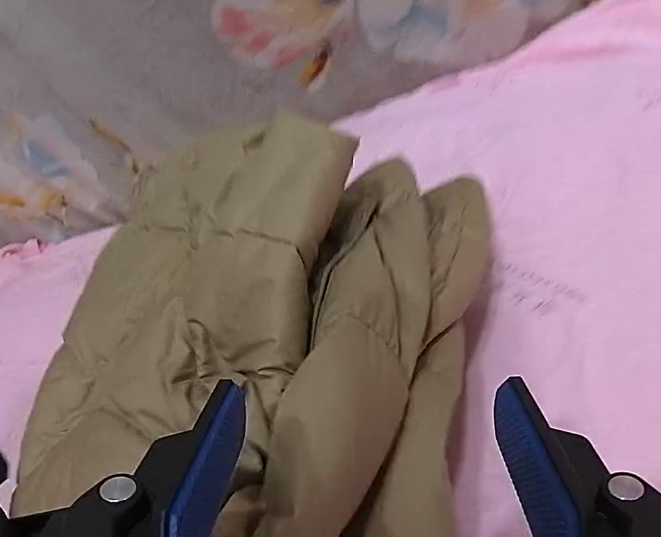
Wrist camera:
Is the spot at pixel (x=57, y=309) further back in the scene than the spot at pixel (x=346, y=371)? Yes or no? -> yes
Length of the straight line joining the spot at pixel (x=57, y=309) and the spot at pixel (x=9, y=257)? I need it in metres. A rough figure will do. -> 0.29 meters or so.
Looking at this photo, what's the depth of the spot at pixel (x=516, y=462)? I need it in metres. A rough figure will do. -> Roughly 0.09 meters from the viewpoint.
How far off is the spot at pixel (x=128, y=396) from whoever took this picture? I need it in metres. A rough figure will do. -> It's roughly 0.19 meters from the lens.
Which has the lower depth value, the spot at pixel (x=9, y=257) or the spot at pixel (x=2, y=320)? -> The spot at pixel (x=2, y=320), I think.
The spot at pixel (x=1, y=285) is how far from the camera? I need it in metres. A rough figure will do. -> Roughly 0.69 meters.
